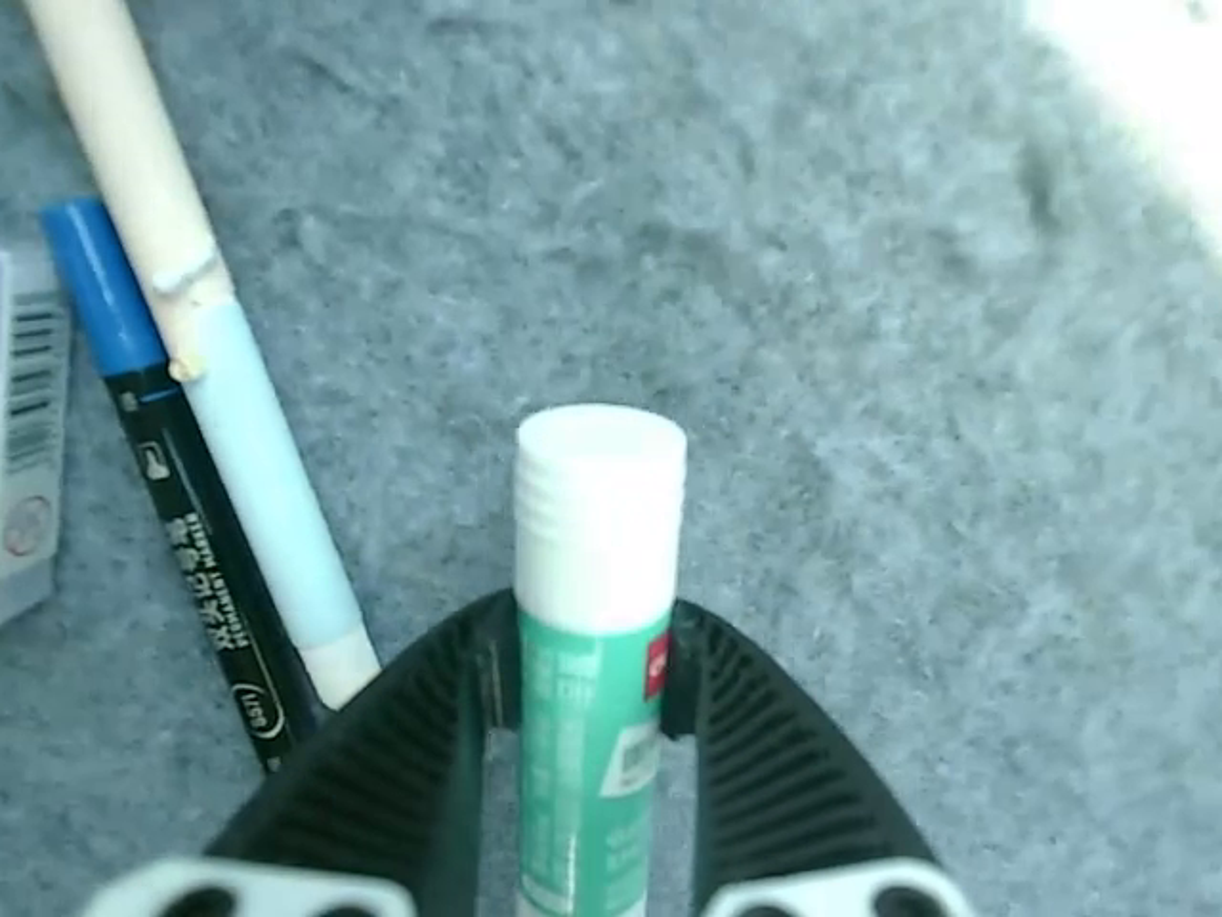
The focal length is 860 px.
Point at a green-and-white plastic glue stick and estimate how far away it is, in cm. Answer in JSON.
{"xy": [596, 516], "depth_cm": 10.8}
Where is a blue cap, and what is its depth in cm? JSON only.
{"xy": [107, 291], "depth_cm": 12.9}
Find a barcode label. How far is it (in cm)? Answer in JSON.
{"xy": [23, 457], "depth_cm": 13.4}
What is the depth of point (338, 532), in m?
0.15
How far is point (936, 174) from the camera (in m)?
0.13
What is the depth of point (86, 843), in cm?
16.5
